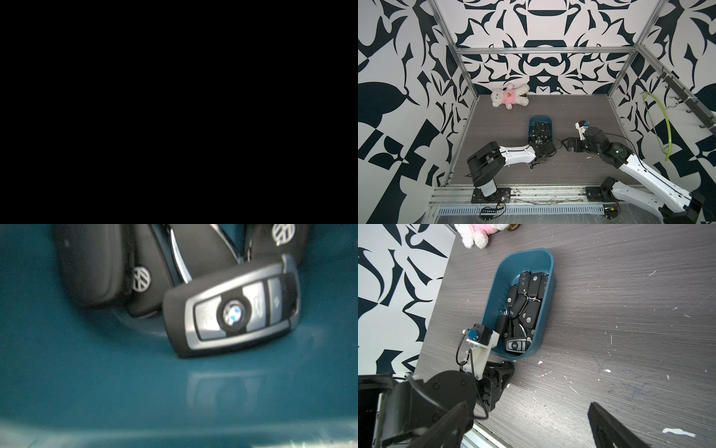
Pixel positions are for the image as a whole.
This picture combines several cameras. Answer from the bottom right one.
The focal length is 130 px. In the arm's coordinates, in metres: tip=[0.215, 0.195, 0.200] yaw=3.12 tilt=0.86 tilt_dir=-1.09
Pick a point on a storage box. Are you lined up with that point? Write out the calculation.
Storage box: at (543, 261)
Where the gripper would land if it went straight down: (578, 386)
Error right in the image ≈ -0.050 m
Error up in the image ≈ 0.270 m
Image right, in the arm's axes = (cos(yaw), sin(yaw)) = (cos(3.12), sin(3.12)) = (-1.000, 0.022)
Image up, in the arm's axes = (-sin(yaw), cos(yaw)) = (-0.022, -1.000)
Move = error right * image right + error up * image up = -0.050 * (-1.000, 0.022) + 0.270 * (-0.022, -1.000) = (0.044, -0.271) m
Goal = tip + move = (0.215, 0.195) + (0.044, -0.271) = (0.259, -0.076) m
Distance to move = sqrt(0.044^2 + (-0.271)^2) = 0.275 m
Lined up (within 0.02 m)? 0.275 >= 0.02, so no
